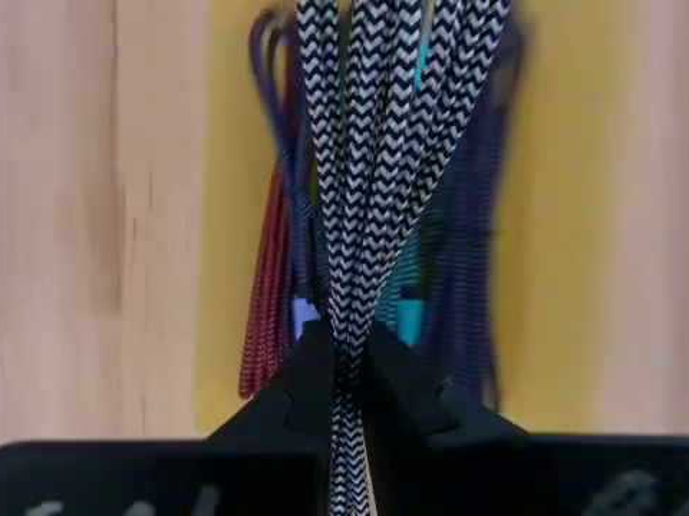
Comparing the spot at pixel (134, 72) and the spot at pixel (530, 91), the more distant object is the spot at pixel (134, 72).
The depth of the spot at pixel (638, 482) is 38 millimetres.
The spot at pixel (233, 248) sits 231 millimetres from the camera.
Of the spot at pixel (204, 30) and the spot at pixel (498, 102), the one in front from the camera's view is the spot at pixel (498, 102).
